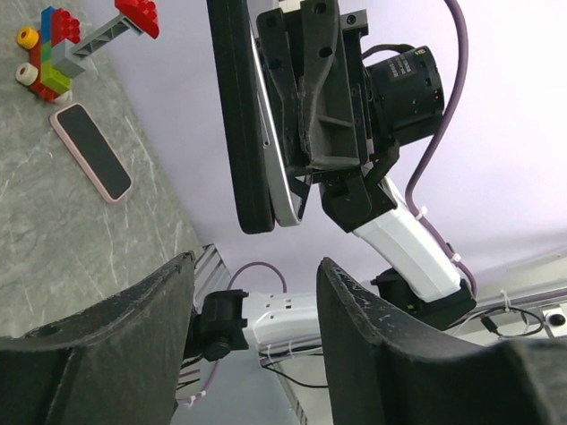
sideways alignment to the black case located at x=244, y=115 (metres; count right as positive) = -0.003
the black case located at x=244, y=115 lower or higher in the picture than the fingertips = higher
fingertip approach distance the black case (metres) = 0.025
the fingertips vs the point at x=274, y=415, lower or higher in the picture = higher
